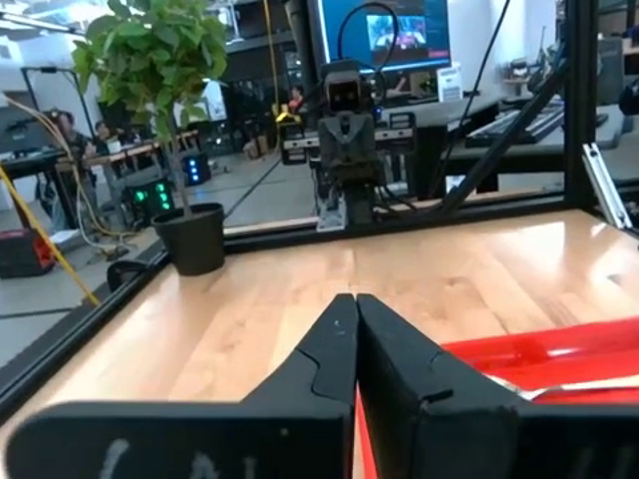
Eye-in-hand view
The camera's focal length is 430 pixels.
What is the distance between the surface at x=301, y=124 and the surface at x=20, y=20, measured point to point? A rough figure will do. 18 ft.
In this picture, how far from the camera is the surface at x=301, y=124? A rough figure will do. 2 ft.
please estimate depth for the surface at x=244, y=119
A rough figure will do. 20 ft.
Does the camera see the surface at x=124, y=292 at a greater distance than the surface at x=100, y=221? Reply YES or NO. NO.
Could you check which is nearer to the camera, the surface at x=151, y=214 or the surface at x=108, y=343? The surface at x=108, y=343.
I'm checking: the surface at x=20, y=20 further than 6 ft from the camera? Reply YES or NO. YES.
